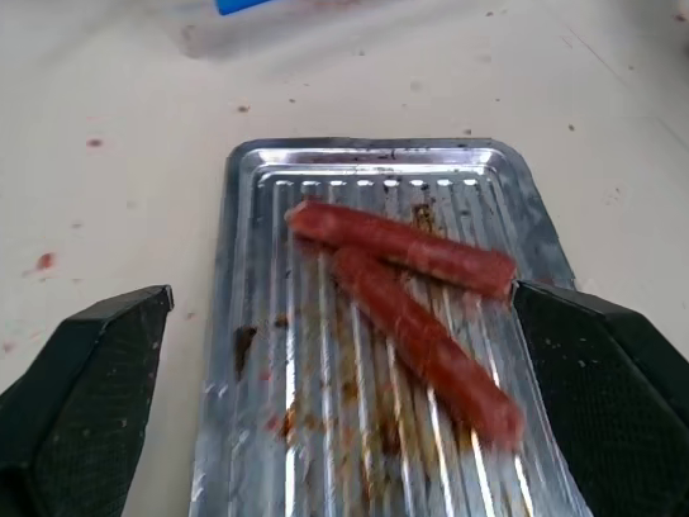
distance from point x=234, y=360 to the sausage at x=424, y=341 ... 7.0 cm.
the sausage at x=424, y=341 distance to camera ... 18.3 cm.
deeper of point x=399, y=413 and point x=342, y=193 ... Point x=342, y=193.
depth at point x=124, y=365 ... 7.5 cm.
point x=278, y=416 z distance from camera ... 17.5 cm.
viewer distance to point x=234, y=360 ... 18.4 cm.
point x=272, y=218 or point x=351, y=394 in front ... Point x=351, y=394.
